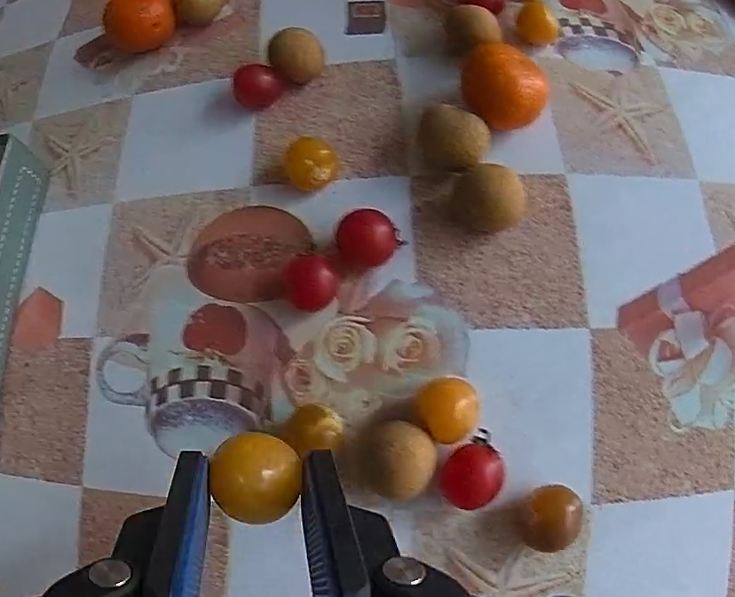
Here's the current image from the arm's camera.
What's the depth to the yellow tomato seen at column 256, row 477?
11.0 cm

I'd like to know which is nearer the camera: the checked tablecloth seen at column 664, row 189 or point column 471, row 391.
point column 471, row 391

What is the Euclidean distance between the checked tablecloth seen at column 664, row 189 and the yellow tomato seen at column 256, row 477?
20.0 cm

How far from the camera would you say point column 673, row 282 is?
19.5 cm

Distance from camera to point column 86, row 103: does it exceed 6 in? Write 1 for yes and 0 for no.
1

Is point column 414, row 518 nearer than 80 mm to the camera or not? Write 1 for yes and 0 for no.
0

